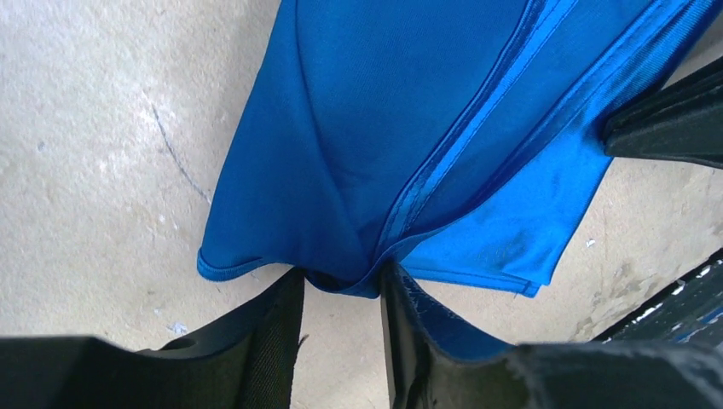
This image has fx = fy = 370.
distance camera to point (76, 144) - 10.7 cm
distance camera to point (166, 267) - 13.6 cm
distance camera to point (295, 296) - 11.7 cm
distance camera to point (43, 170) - 10.8 cm
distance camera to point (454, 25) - 11.7 cm
